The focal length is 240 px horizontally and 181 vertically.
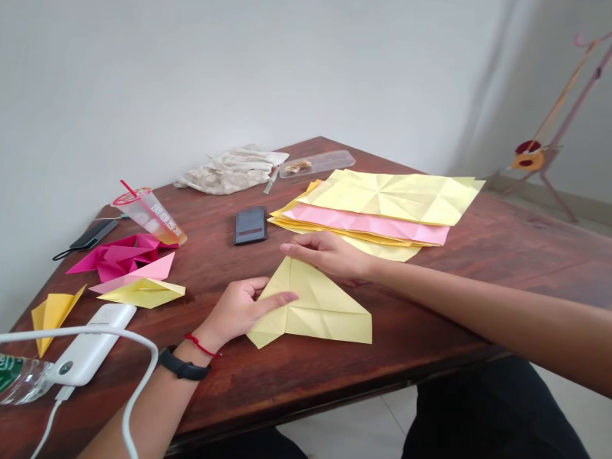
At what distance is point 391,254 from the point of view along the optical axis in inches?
16.14

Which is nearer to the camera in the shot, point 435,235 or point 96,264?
point 435,235

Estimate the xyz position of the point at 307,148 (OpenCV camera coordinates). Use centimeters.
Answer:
(-0.2, -37.2, 85.1)

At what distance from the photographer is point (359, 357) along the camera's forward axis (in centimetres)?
28.9

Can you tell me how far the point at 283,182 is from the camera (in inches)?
28.05

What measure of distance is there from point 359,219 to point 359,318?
0.238 m

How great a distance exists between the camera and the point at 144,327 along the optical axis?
0.342 meters

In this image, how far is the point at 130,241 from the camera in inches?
20.41

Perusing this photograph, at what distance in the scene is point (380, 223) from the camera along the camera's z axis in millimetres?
455

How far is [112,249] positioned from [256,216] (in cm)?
34.6

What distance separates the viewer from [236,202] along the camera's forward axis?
2.135ft

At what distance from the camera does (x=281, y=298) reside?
0.303 meters

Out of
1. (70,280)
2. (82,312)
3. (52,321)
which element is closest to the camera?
(52,321)

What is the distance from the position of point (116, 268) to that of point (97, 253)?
0.115 meters

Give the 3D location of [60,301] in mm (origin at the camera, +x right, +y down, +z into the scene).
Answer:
(-482, 190, 381)

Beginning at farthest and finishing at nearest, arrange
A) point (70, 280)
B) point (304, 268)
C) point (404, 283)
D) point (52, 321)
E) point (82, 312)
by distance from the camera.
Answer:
point (70, 280) → point (82, 312) → point (52, 321) → point (304, 268) → point (404, 283)

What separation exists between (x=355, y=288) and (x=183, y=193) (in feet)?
2.298

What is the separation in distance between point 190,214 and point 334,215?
0.411 meters

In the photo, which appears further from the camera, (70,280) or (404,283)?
(70,280)

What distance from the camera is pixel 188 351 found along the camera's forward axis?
0.246 metres

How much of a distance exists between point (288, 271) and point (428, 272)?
0.527ft

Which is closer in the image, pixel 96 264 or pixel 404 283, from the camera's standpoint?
pixel 404 283

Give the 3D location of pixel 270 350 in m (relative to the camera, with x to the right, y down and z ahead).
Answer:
(-0.046, 0.208, 0.300)
